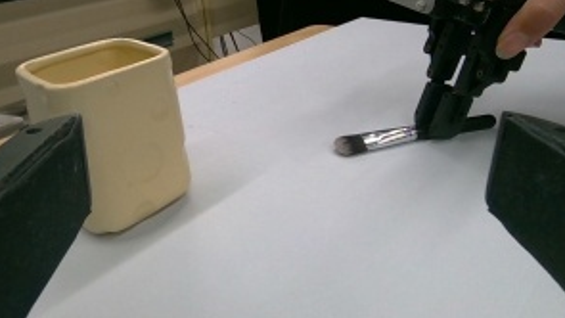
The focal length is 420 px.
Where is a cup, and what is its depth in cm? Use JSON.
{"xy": [108, 133], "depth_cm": 24.7}
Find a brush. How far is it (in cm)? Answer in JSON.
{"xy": [378, 138], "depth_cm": 34.2}
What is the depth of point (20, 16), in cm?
133.8
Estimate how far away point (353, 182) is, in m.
0.304
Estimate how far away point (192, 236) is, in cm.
26.9
